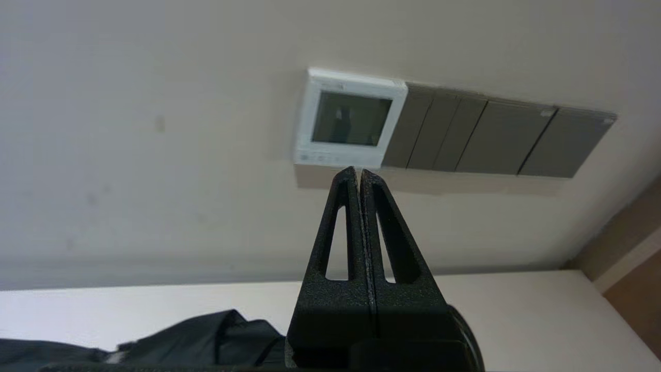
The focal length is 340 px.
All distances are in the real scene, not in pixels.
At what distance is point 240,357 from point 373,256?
0.23 metres

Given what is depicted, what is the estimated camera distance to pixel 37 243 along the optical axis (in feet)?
1.07

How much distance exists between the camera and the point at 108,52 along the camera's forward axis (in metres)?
0.23

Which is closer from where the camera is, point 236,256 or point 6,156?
point 6,156

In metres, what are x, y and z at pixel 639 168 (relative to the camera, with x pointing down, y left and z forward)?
(-0.030, -0.400, 0.430)

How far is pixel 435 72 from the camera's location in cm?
28.8

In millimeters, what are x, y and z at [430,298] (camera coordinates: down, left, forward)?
(25, -24, 79)

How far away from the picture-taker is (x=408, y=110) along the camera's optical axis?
296 mm

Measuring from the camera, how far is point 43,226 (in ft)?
1.03

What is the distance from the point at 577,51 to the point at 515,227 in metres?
0.24

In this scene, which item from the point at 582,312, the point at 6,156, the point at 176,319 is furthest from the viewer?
the point at 582,312

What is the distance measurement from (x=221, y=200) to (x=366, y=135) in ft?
0.52

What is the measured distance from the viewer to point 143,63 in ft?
0.79

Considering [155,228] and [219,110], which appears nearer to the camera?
[219,110]

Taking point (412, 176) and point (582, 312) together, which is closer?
point (412, 176)

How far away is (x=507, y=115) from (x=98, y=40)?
0.34 metres

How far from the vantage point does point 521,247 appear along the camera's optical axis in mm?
500

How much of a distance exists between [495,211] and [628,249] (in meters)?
0.23

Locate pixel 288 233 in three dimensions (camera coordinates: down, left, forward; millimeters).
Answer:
(48, 48, 388)

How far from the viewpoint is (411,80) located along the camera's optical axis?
0.29 meters

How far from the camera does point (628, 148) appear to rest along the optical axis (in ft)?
1.32

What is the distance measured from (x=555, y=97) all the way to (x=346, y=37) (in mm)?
226

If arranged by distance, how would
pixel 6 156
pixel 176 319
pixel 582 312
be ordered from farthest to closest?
pixel 582 312, pixel 176 319, pixel 6 156
